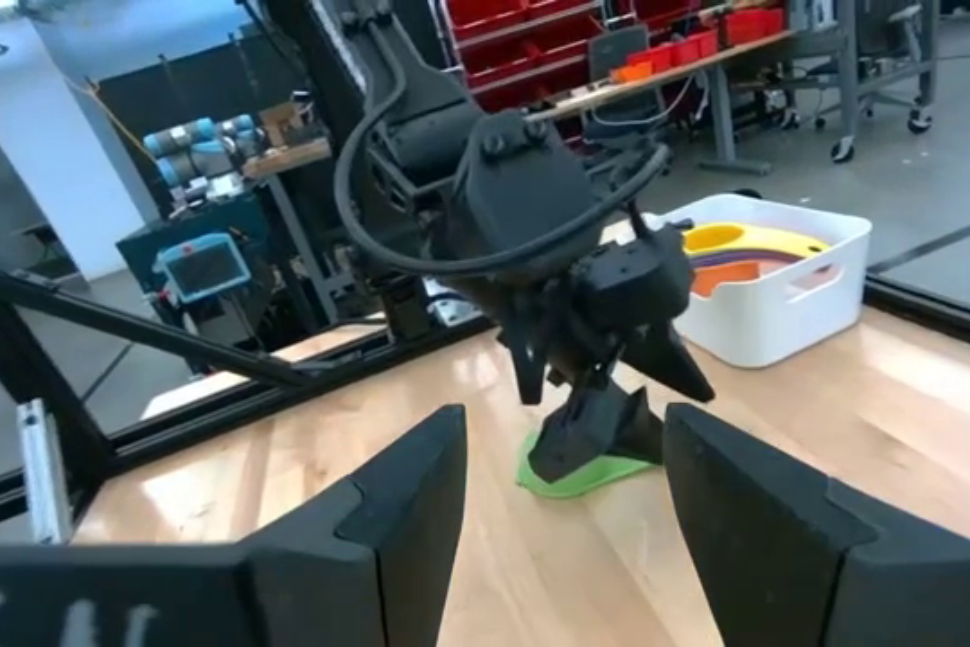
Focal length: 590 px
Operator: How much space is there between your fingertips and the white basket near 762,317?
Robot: roughly 367 millimeters
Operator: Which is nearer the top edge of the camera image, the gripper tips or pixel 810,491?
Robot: the gripper tips
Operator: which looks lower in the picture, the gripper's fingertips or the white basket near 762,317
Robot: the gripper's fingertips
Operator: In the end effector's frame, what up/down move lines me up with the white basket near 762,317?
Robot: down: 88 millimeters
